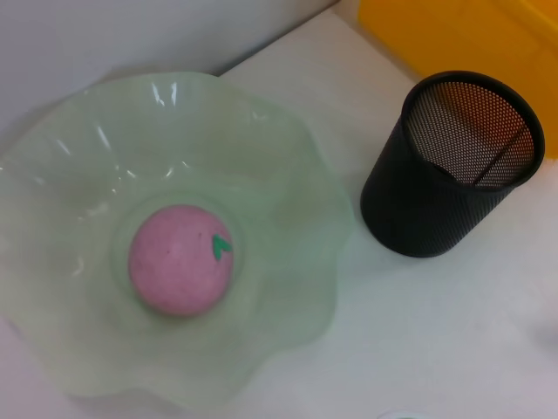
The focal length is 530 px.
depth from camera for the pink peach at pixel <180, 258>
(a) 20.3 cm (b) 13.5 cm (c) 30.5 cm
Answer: (c)
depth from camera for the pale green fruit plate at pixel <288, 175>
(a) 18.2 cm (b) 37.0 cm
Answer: (b)
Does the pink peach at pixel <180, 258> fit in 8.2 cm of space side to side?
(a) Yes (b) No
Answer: (a)
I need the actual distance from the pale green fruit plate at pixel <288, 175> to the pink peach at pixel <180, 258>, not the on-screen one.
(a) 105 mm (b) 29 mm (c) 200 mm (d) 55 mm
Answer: (a)
